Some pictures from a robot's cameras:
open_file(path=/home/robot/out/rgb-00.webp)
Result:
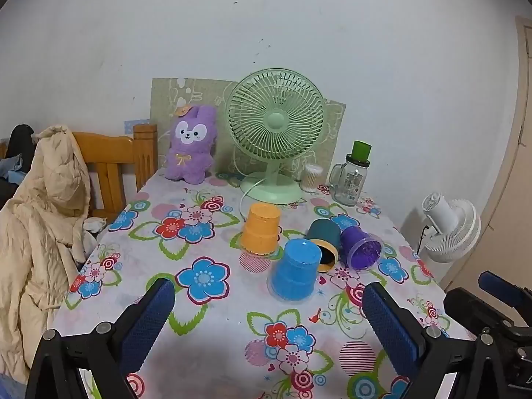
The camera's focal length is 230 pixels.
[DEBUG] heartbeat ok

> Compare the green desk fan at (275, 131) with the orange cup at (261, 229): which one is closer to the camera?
the orange cup
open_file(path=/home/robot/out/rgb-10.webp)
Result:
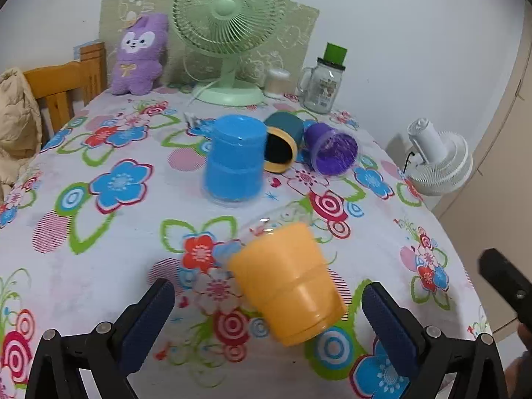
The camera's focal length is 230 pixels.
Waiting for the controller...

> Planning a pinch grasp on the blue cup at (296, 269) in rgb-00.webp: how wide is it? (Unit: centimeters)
6.0 cm
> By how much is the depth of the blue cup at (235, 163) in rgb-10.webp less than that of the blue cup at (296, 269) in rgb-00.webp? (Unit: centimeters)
9.0 cm
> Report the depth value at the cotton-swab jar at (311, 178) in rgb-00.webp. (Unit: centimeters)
66.1 cm
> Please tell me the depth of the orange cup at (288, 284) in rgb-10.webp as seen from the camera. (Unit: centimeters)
12.6 cm
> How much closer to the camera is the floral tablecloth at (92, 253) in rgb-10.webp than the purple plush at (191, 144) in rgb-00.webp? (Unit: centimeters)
39.2 cm
